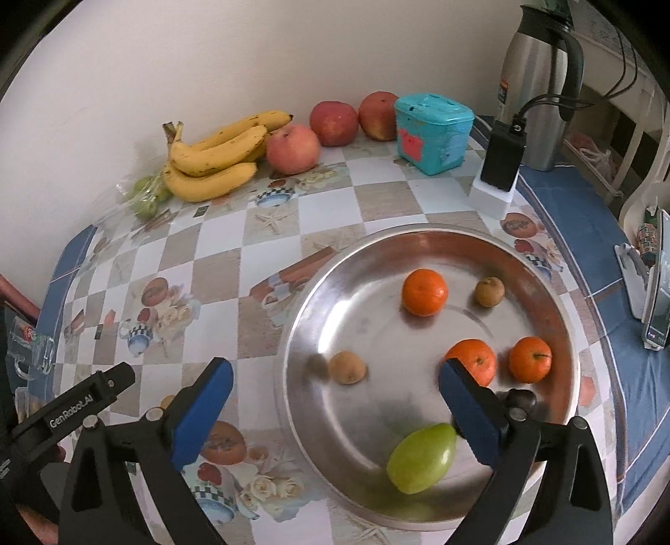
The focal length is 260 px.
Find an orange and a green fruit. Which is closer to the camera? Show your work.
Orange: at (424, 288), depth ~ 18.1 cm
Green fruit: at (422, 458), depth ~ 12.4 cm
Depths: 12.4 < 18.1
Closer to the camera: green fruit
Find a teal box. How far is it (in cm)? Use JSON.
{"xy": [434, 125], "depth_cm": 22.1}
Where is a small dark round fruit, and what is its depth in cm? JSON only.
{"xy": [489, 292], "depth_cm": 18.1}
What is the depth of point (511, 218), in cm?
23.6
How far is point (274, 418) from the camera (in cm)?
18.1
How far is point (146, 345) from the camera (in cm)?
23.3
